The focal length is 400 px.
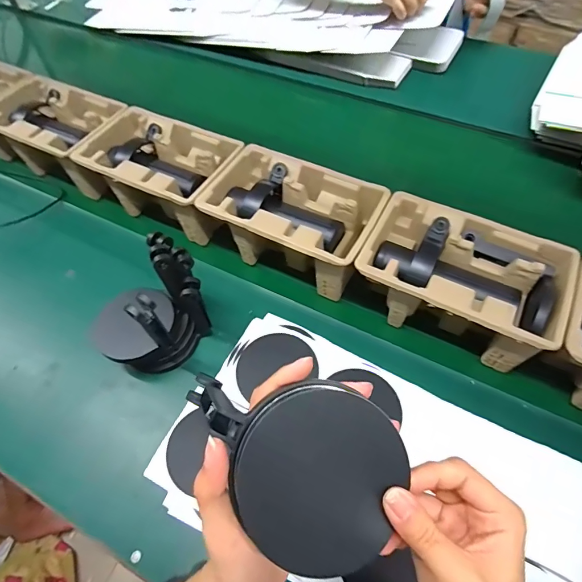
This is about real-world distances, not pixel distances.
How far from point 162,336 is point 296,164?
0.30m

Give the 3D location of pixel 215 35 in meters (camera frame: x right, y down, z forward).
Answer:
(-0.173, -0.587, 0.915)

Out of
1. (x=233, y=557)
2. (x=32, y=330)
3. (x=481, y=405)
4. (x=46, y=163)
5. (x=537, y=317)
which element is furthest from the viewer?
(x=46, y=163)

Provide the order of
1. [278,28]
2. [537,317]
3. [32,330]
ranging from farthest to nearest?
[278,28], [32,330], [537,317]

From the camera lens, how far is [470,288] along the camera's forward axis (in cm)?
44.1

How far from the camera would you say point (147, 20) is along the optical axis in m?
1.00

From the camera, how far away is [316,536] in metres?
0.22

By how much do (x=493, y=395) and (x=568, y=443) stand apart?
9.1cm

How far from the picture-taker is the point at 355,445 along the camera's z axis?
9.12 inches

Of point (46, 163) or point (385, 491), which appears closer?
point (385, 491)

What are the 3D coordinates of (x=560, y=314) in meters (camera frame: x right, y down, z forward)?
(0.283, 0.025, 0.420)

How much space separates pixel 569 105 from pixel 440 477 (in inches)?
28.70

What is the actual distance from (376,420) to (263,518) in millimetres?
83

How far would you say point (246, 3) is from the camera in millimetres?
986

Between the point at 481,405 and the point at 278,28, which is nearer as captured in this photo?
the point at 481,405

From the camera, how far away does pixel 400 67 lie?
0.85 metres

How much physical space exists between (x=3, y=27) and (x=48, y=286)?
1422mm

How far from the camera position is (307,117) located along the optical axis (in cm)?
101.9

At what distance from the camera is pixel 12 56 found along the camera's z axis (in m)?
1.51

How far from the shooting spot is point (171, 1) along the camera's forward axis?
1.03 metres

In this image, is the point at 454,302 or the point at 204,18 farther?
the point at 204,18

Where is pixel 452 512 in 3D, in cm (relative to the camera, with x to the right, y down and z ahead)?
(10.1, 13.9, 25.0)

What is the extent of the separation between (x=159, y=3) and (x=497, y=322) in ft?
3.72
